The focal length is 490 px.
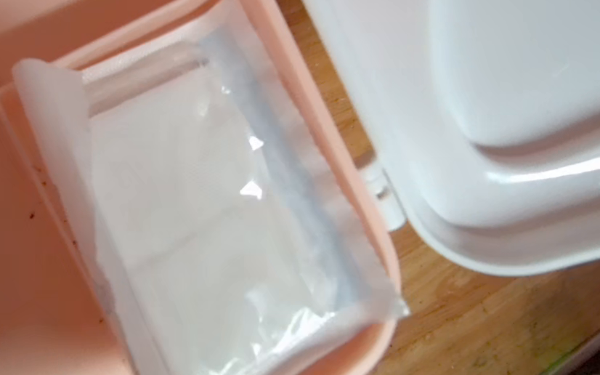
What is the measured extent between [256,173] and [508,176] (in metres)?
0.076

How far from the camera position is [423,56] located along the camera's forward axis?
0.160 metres

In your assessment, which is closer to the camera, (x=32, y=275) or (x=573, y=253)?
(x=32, y=275)

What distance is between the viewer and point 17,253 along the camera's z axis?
0.121 m

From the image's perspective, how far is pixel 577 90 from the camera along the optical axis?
0.160 metres

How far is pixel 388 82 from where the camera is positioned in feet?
0.517

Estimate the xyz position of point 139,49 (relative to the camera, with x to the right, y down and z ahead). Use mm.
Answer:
(-43, -35, 125)

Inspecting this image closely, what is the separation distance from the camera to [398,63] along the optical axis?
0.517 ft

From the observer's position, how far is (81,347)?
130 millimetres

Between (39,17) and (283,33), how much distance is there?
6.9cm

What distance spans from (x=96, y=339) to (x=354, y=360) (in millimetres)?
75

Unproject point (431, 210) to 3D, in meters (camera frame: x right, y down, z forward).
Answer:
(0.036, 0.006, 0.165)

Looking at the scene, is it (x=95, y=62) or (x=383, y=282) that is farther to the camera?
(x=383, y=282)

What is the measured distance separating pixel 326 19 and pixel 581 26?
0.065m

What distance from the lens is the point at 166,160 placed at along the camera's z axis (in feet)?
0.417

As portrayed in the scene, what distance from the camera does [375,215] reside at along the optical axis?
15.3cm

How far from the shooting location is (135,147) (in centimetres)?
12.4

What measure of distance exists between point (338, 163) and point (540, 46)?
0.062m

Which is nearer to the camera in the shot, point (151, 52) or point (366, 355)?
point (151, 52)

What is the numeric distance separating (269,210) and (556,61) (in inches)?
3.43

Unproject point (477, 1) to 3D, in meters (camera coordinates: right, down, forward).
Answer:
(0.047, -0.050, 0.155)
